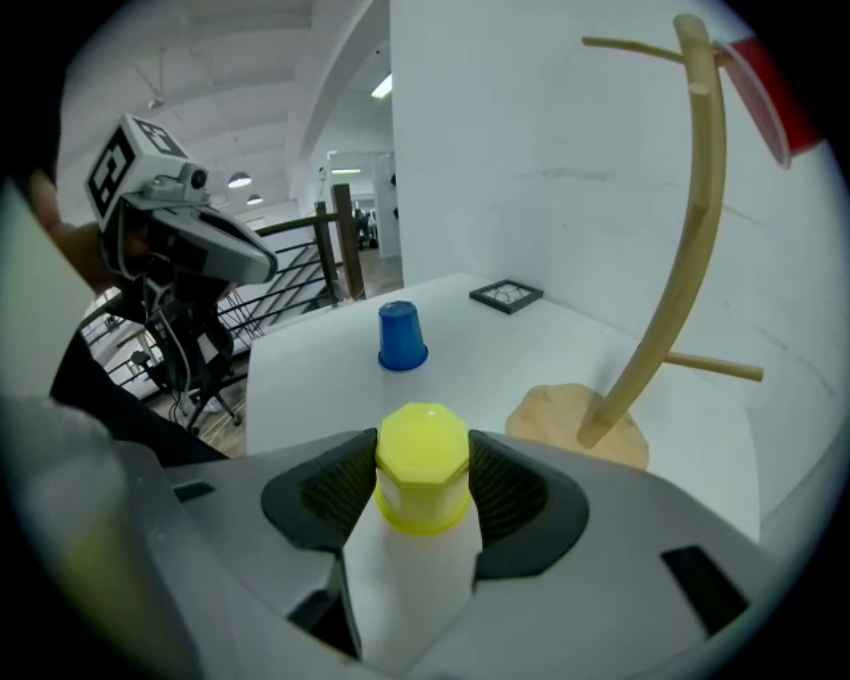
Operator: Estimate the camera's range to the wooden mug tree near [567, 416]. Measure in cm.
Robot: 18.0
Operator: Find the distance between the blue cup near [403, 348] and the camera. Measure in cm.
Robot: 26.0
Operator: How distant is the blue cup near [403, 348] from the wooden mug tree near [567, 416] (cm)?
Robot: 21.0
